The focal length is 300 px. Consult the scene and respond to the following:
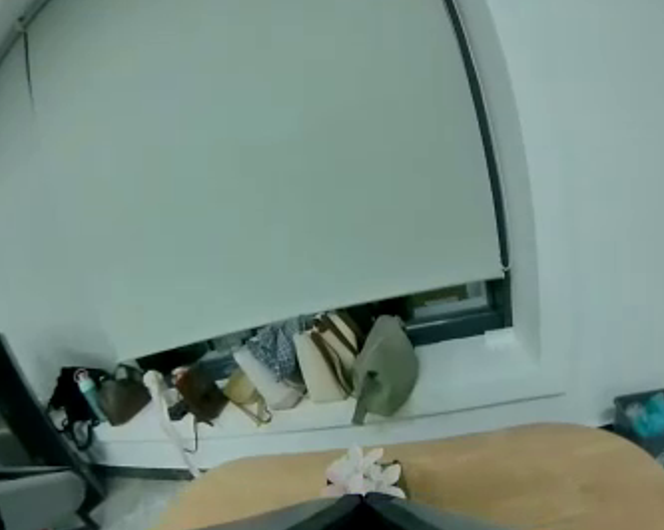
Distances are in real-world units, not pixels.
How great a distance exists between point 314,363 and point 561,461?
67.1 cm

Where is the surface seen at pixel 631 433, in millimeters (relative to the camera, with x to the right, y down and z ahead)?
(774, 389, 474)

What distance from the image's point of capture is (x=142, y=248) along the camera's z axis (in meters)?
1.127

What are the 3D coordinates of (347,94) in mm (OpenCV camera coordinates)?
(39, -508, 878)

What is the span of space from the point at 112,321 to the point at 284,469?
1.171 meters

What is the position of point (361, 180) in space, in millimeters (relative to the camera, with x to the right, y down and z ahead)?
(86, -255, 914)

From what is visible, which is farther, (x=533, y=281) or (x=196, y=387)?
(x=196, y=387)

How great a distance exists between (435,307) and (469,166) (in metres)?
0.599

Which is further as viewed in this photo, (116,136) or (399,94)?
(116,136)

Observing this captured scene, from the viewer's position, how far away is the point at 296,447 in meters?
0.899

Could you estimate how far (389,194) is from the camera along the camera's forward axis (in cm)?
90.4

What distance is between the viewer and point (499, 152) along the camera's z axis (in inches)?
30.59

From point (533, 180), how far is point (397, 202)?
384 millimetres

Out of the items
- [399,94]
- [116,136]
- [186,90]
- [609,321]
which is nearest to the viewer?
[609,321]

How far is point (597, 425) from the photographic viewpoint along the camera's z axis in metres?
0.651

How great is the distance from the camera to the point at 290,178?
958mm

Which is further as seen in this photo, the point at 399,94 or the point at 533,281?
the point at 399,94

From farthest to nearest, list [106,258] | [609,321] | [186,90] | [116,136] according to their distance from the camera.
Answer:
[106,258] → [116,136] → [186,90] → [609,321]

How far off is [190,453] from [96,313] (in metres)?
0.799

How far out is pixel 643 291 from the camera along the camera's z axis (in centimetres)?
57.6

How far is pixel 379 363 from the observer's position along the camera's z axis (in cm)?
73.7

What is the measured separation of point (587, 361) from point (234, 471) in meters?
0.985

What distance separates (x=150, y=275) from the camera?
1144 mm
